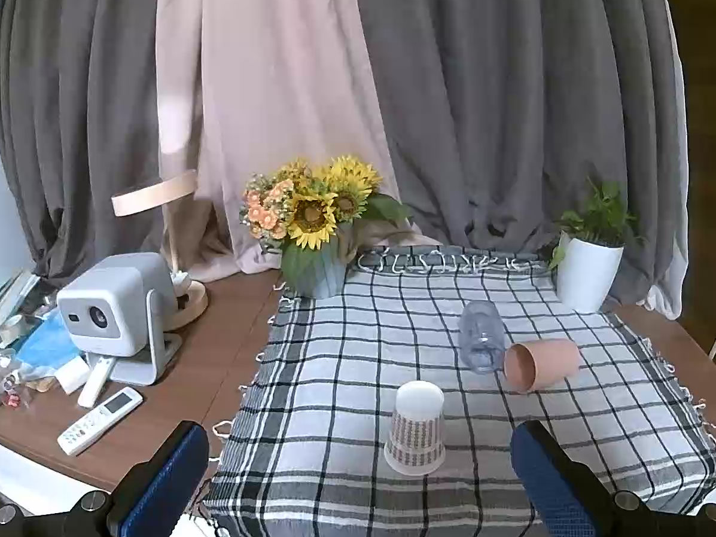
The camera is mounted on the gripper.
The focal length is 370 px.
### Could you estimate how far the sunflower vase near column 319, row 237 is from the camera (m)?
about 0.587 m

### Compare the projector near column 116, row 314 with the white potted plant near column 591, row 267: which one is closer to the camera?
the projector

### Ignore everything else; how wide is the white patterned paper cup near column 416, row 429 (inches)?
about 2.2 in

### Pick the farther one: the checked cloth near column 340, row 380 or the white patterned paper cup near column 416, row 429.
the checked cloth

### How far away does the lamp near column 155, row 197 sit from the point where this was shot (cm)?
about 53.9 cm

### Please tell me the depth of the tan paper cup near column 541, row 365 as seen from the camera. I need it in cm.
about 45.0 cm

